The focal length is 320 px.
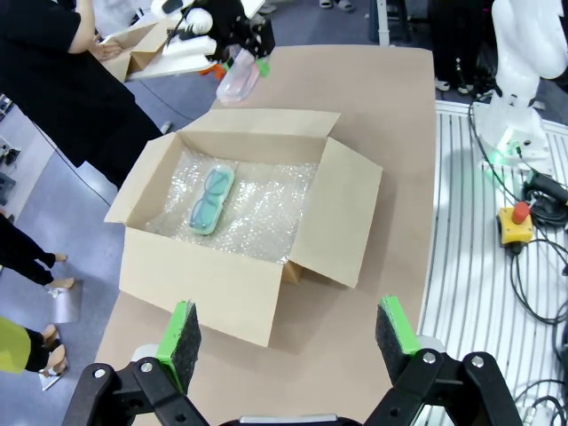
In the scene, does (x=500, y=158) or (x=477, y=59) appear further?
(x=477, y=59)

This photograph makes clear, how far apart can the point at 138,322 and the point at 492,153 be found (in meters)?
0.95

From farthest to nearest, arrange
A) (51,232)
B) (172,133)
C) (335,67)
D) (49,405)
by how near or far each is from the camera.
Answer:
(51,232) → (49,405) → (335,67) → (172,133)

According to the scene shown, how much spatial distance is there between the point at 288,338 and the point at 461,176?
58.8cm

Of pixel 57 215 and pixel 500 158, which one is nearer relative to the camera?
pixel 500 158

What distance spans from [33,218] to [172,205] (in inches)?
106.60

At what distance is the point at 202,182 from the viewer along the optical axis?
0.71 metres

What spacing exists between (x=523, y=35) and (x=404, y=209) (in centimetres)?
45.6

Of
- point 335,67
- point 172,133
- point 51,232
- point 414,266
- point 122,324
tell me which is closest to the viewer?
point 414,266

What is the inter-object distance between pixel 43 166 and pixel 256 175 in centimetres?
336.5

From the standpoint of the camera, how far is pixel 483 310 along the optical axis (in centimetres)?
56.9

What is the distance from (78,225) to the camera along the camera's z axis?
6.958 ft

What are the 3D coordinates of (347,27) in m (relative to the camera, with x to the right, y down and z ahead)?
(0.539, -1.607, 2.364)

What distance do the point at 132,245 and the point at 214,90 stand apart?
2.13 m

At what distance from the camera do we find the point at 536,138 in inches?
25.39

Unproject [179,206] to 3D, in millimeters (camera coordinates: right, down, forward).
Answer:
(-232, -26, 694)

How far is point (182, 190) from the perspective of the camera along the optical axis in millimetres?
707

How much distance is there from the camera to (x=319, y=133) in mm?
590

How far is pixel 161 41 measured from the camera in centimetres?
123.9

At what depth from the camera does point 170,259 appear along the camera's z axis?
542 millimetres

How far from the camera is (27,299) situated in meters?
1.90

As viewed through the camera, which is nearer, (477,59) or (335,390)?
(335,390)

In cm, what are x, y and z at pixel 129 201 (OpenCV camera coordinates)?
(-33.2, -3.5, 63.8)
